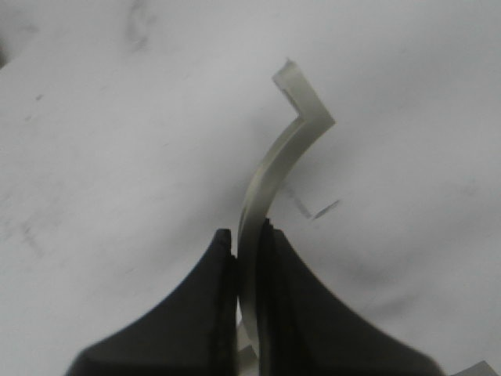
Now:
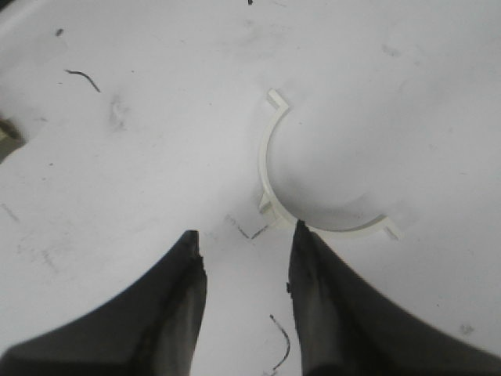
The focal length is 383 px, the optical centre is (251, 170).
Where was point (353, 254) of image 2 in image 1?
[458, 246]
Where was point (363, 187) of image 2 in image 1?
[480, 153]
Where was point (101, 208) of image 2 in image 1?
[108, 167]
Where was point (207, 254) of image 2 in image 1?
hidden
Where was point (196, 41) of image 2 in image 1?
out of view
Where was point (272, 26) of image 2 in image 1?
out of view
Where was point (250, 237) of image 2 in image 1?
[312, 216]
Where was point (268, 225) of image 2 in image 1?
[341, 201]
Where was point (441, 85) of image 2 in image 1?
out of view
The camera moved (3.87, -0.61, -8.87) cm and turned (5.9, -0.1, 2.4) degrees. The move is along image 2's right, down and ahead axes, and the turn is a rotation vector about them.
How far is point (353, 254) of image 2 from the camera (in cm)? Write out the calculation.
Same point in image 1: (458, 246)
Lens distortion: small
Corrected for the turn = (458, 246) rotated by (-5.9, 0.1, -2.4) degrees = (468, 279)
Shift in x = 468 - 353 = 115 px
Pixels from centre = 468 - 251 = 217 px
Depth = (focal length · move right - pixels from centre · move ahead) / shift = (383 · 3.87 - 217 · (-8.87)) / 115 = (1482.21 - (-1924.79)) / 115 = 3407 / 115 = 29.6 cm
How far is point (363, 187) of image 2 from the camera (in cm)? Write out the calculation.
Same point in image 1: (480, 153)
Lens distortion: small
Corrected for the turn = (480, 153) rotated by (-5.9, 0.1, -2.4) degrees = (481, 183)
Shift in x = 481 - 363 = 118 px
Pixels from centre = 481 - 251 = 230 px
Depth = (focal length · move right - pixels from centre · move ahead) / shift = (383 · 3.87 - 230 · (-8.87)) / 118 = (1482.21 - (-2040.1)) / 118 = 3522.31 / 118 = 29.9 cm
